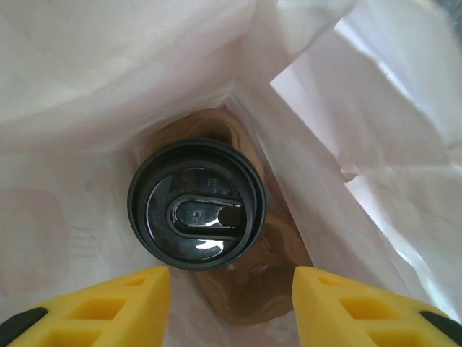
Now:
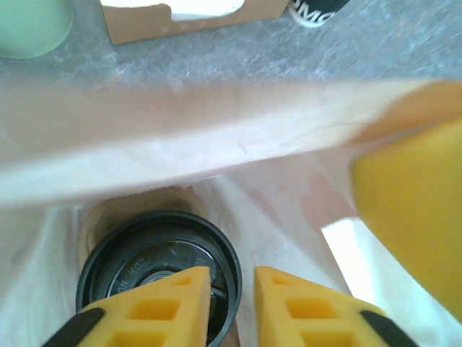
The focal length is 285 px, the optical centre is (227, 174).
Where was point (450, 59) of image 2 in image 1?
out of view
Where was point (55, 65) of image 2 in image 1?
out of view
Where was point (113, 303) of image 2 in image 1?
on the gripper
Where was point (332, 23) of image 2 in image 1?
out of view
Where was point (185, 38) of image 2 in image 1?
out of view
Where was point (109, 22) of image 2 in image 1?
out of view
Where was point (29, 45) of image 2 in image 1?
out of view
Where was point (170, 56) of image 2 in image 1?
out of view
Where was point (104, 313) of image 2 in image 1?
on the gripper
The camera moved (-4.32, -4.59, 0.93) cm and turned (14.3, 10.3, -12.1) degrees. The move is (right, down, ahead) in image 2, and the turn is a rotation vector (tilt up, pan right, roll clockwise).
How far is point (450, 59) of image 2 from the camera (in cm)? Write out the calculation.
Same point in image 1: out of view, so can't triangulate
Depth ≈ 39.8 cm
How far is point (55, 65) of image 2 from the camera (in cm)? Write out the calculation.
Same point in image 1: out of view, so can't triangulate
Depth ≈ 28.8 cm
